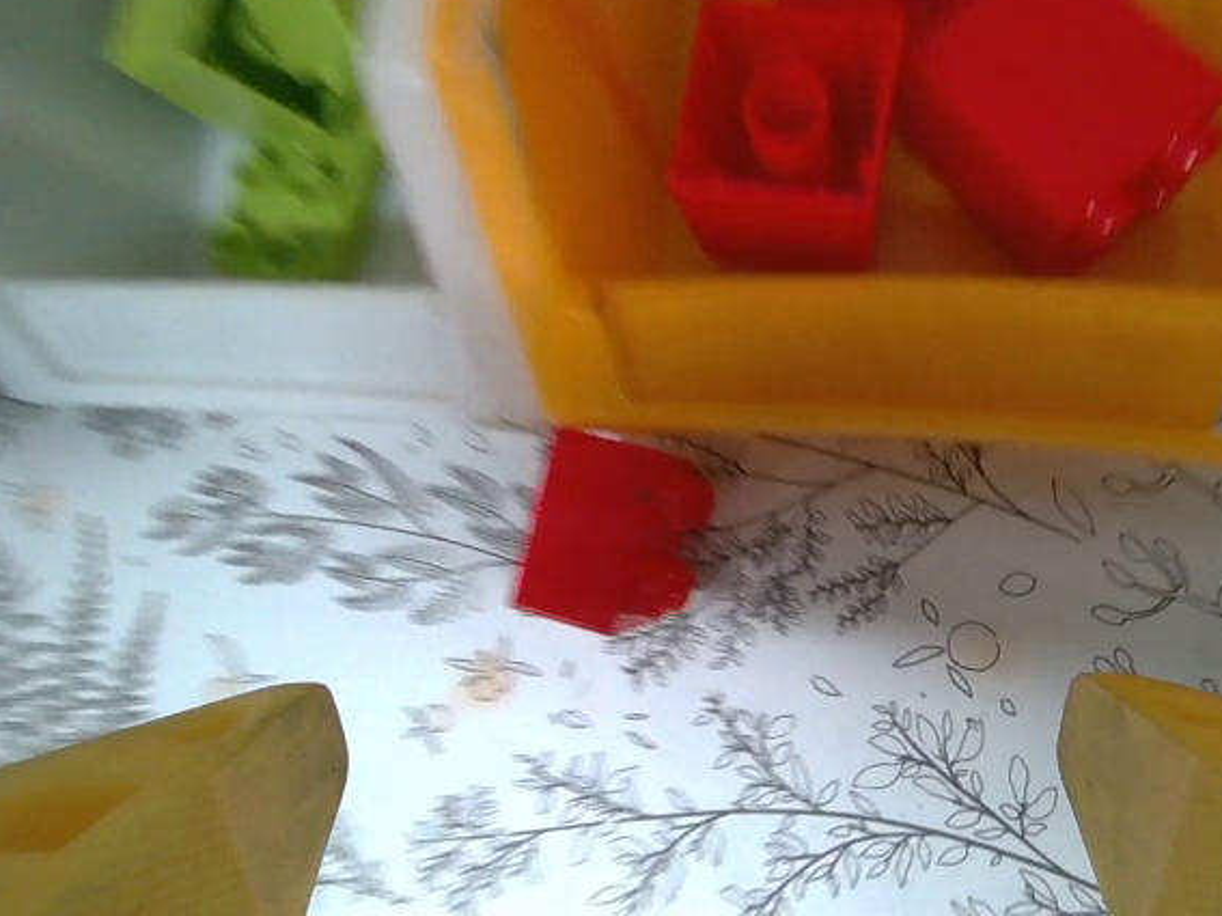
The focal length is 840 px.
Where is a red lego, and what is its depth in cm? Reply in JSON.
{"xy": [606, 570], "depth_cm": 13.8}
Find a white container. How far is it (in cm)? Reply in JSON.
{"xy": [113, 311], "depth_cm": 15.3}
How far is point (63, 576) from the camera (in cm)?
20.2
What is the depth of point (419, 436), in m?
0.185
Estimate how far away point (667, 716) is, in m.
0.163
